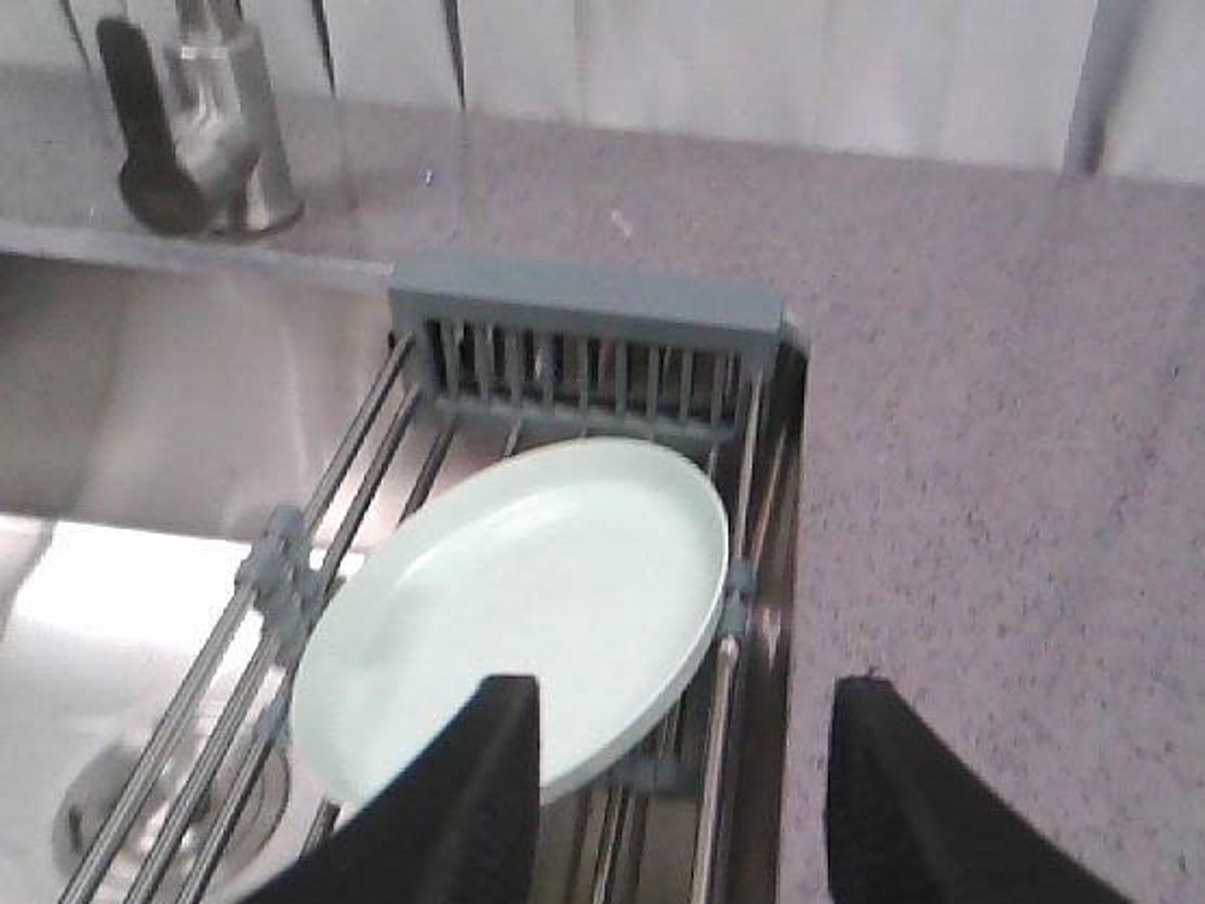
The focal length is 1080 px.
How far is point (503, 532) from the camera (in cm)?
48.0
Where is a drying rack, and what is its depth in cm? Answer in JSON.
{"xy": [532, 347], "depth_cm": 54.6}
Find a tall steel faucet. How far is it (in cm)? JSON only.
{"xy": [204, 168], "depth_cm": 48.8}
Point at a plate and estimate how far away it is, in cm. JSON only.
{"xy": [571, 564], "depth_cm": 45.3}
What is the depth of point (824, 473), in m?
0.440
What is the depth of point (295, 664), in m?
0.435
